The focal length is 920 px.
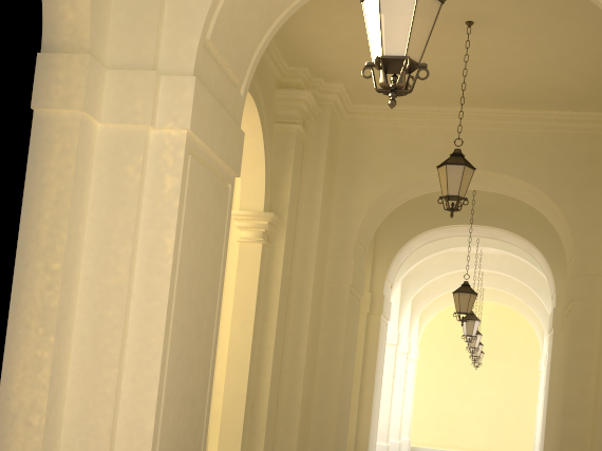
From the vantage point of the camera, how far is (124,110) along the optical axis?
736 centimetres

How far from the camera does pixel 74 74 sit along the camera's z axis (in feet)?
23.5

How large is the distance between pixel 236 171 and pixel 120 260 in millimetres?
1810

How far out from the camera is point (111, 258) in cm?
718

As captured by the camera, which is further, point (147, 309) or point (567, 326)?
point (567, 326)

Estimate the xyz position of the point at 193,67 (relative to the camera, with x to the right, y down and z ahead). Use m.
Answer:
(-0.84, -1.23, 7.46)

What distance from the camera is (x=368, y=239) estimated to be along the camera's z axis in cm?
1670

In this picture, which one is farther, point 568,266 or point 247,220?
point 568,266

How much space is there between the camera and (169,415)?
7.26 m

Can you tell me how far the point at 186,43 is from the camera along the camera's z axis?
7514mm

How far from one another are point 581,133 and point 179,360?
992cm

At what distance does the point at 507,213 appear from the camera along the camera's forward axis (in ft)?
64.7

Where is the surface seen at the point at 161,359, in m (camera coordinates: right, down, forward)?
(-1.08, 1.03, 7.04)

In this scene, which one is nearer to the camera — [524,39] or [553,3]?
[553,3]

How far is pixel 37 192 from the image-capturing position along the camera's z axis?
7.08 metres

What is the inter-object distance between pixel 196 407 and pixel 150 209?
71.9 inches

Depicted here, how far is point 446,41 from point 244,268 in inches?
168

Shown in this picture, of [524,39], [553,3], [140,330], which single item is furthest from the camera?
[524,39]

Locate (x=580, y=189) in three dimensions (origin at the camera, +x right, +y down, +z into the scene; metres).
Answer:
(4.49, -0.56, 15.07)

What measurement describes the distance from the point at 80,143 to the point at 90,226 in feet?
2.10

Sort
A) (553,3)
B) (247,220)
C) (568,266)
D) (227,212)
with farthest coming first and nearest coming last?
(568,266) → (247,220) → (553,3) → (227,212)

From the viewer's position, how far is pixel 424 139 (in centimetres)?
1577

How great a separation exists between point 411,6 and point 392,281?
15.9 m
